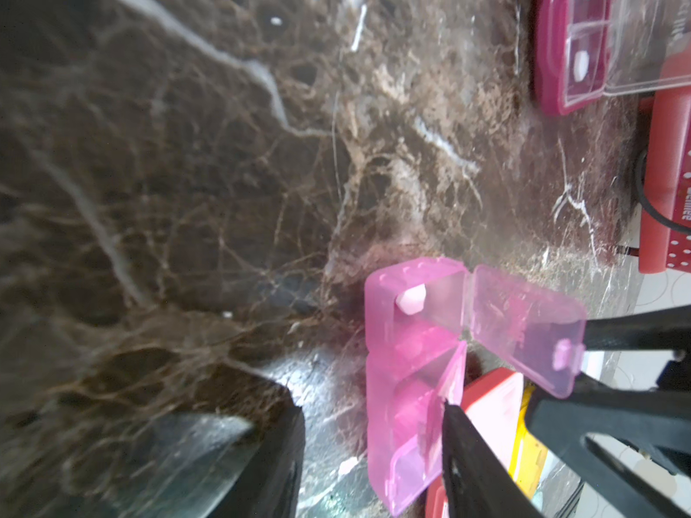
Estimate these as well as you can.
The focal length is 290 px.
- What's the left-right and up-down distance between where the gripper is pointing and the translucent pink plastic pillbox strip?
- Right: 2cm, up: 3cm
- Along the line the hand is pointing, how far ahead of the fingertips does the translucent pink plastic pillbox strip lie?
- Approximately 3cm
